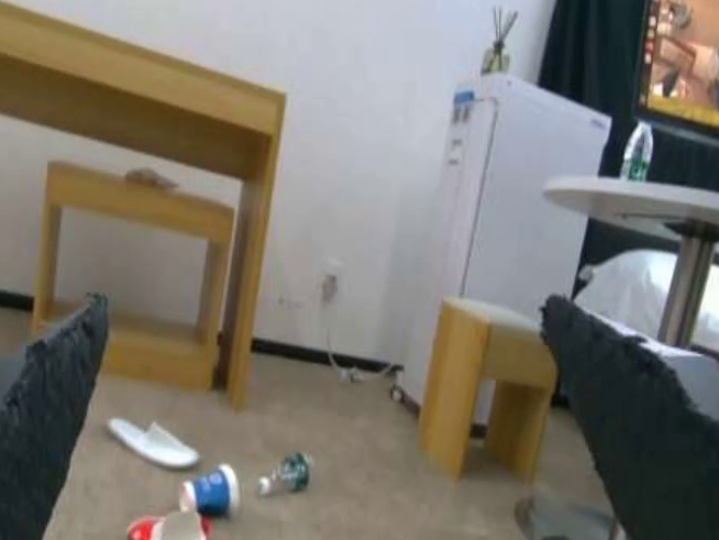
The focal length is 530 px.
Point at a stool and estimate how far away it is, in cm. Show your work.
Location: (484, 342)
Edge pixels: (427, 381), (549, 405)
Apparent span = √((549 − 427)² + (405 − 381)²) = 124 px
Physical span ≈ 40.2 cm
Depth = focal length × physical span ÷ apparent span = 530 × 40.2 ÷ 124 = 171.8 cm
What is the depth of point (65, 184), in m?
1.578
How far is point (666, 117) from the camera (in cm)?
109.2
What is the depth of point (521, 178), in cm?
190.3
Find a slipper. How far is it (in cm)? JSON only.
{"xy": [158, 447], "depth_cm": 129.9}
